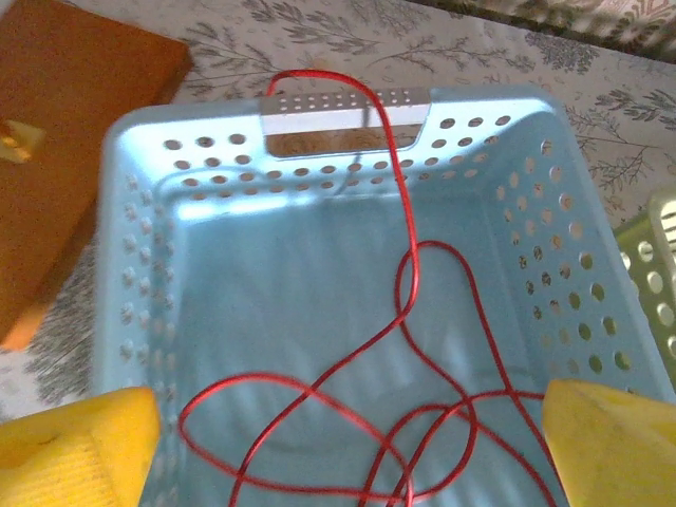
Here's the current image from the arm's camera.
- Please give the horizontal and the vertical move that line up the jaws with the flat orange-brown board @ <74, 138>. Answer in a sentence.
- Pointing the fingers straight at the flat orange-brown board @ <74, 138> calls for a shift of 162mm left and 28mm up.
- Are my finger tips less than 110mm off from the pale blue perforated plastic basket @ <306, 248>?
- No.
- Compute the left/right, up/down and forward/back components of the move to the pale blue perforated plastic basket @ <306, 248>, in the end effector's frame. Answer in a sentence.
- The hand-frame displacement from the fingertips to the pale blue perforated plastic basket @ <306, 248> is 23mm left, 33mm down and 154mm forward.
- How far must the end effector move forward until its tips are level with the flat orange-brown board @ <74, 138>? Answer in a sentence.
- The forward distance from the fingertips along the tool axis to the flat orange-brown board @ <74, 138> is 179mm.
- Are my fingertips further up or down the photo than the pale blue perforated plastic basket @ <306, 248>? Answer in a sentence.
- In the photo, the fingertips appear further down.
